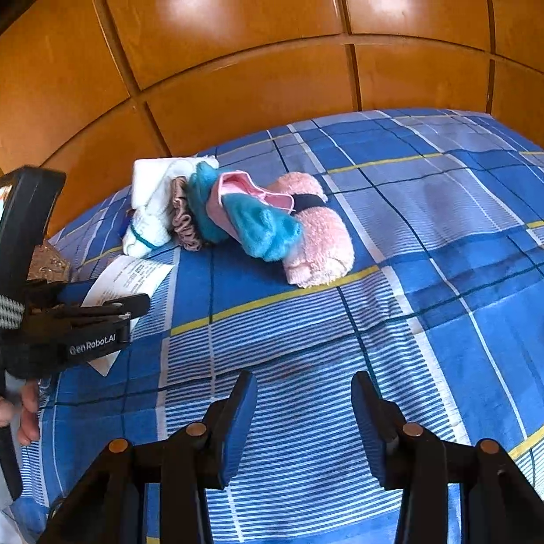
Q: Give me the width of the teal plush at pixel x=266, y=230, please. I need it in cm.
A: 3.1
Q: Say the depth of the teal plush at pixel x=266, y=230. I need it in cm.
A: 14.9
